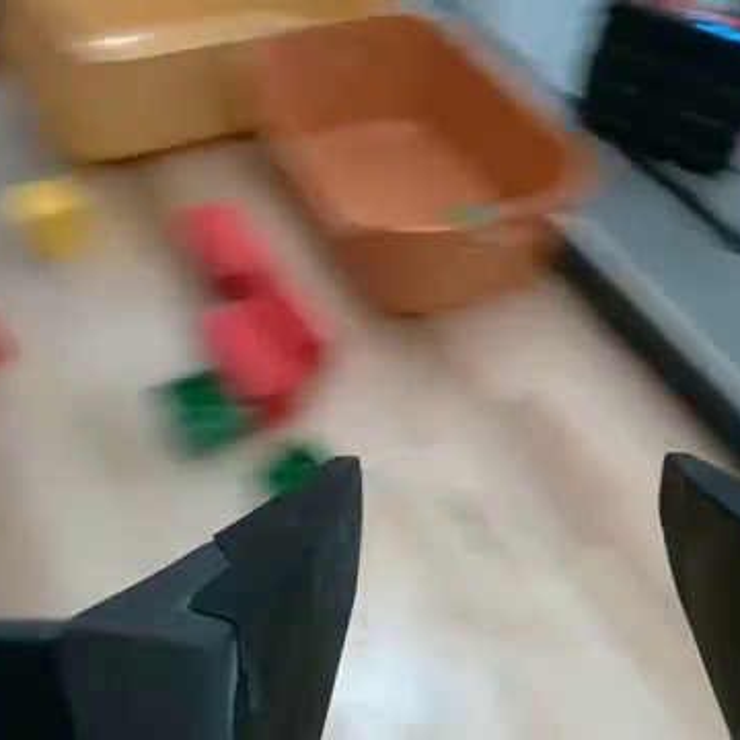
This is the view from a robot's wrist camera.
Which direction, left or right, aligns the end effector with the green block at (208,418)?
Left
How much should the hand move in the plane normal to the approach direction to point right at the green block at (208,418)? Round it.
0.12 metres to the left; 0.07 metres down
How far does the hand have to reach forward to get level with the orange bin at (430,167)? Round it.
0.40 metres
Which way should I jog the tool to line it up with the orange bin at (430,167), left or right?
Left
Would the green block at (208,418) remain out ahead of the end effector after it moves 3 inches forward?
Yes
